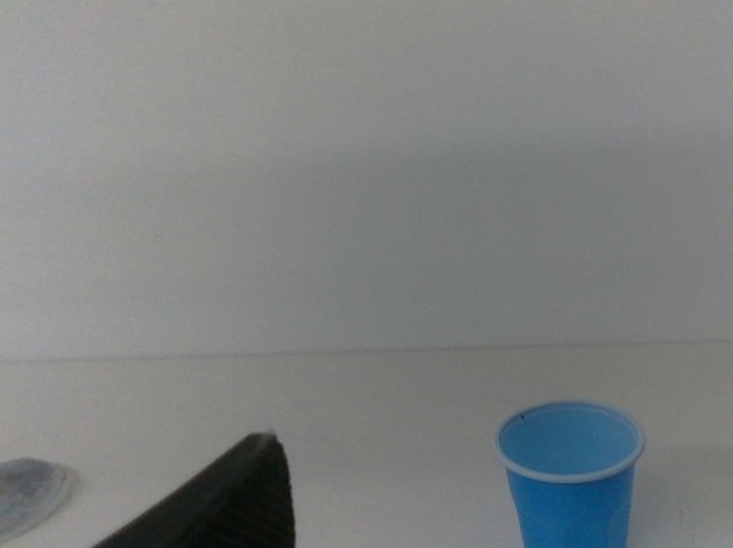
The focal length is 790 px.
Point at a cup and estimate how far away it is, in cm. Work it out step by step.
Pixel: (573, 496)
Endpoints: (517, 513), (632, 483)
Apparent size = √((632 - 517)² + (513 - 483)²) = 119 px
Physical size ≈ 5.6 cm
Depth = focal length × physical size / apparent size = 790 × 5.6 / 119 = 37.2 cm
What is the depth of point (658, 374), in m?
0.603
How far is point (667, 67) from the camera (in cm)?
57.9
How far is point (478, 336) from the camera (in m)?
0.667
